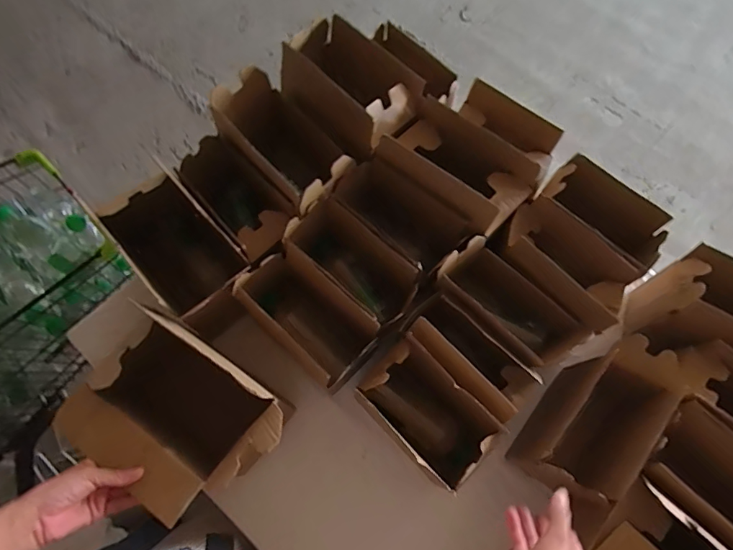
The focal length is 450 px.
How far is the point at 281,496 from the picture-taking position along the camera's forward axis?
73.9 cm

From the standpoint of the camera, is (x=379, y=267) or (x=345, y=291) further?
(x=379, y=267)

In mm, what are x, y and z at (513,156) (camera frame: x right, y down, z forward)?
(242, -195, 737)

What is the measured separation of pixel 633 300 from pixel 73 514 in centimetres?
91.2

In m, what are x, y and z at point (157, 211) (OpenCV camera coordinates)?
(-0.330, -0.101, 0.707)

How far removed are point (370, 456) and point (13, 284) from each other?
2.693 ft

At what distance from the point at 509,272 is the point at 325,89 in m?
0.50

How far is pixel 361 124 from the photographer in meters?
1.00

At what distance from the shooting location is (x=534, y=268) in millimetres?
718

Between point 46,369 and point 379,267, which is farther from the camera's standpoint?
point 46,369

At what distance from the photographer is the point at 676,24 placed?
6.712 ft

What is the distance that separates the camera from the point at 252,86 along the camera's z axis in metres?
0.77

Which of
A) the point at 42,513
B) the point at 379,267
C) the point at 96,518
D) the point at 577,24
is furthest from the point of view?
the point at 577,24

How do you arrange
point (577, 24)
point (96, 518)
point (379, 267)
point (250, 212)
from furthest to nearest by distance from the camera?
point (577, 24), point (250, 212), point (379, 267), point (96, 518)

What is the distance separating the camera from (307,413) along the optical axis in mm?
763

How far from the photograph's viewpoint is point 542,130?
78.0 centimetres

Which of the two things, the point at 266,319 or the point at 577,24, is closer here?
the point at 266,319

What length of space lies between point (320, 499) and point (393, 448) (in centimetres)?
14.7

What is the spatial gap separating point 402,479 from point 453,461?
0.377 feet

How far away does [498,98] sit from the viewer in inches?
30.93

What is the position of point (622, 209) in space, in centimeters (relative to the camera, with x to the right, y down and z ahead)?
(42.3, -10.9, 74.0)

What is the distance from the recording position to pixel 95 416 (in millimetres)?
593

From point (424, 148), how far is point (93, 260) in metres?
0.66
